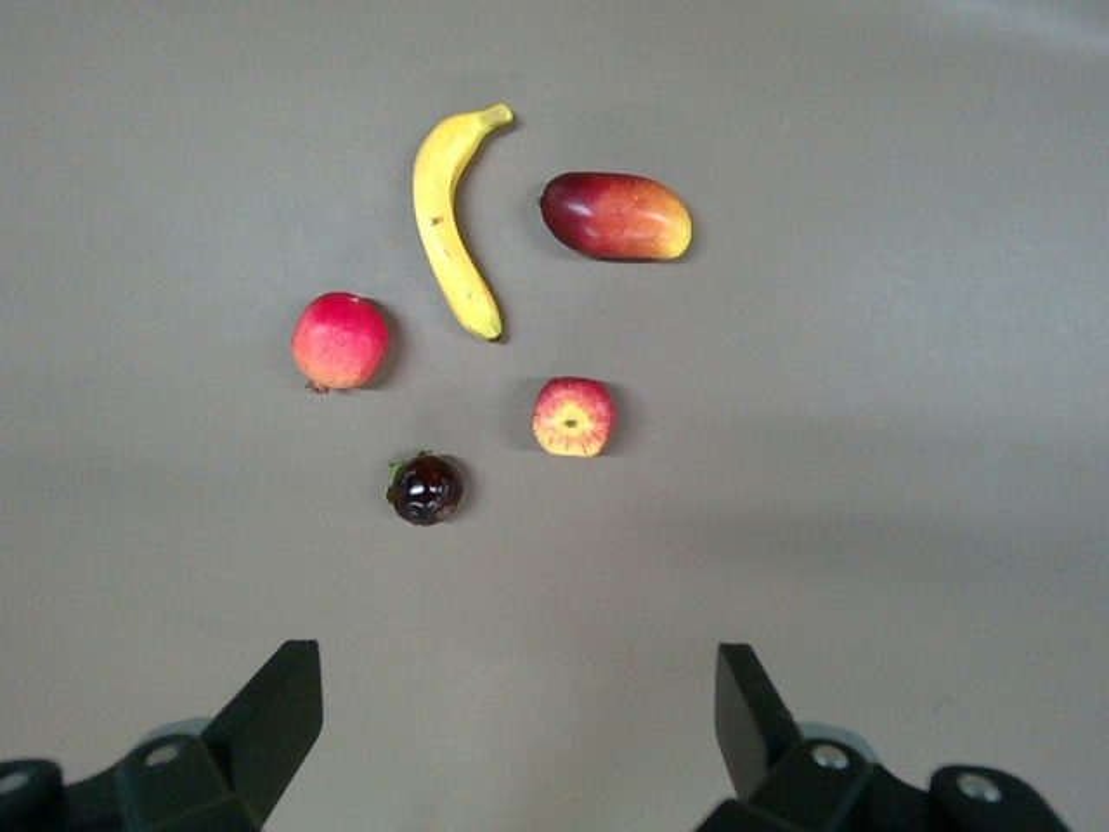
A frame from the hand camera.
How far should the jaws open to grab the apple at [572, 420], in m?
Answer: 0.063 meters.
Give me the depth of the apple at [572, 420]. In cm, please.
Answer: 53.0 centimeters.
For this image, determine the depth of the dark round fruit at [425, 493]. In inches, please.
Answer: 22.2 inches.
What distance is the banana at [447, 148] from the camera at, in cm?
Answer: 54.1 centimeters.
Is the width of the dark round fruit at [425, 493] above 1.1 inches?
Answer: Yes.
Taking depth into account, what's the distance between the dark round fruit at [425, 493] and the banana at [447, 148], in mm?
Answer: 283 millimeters.
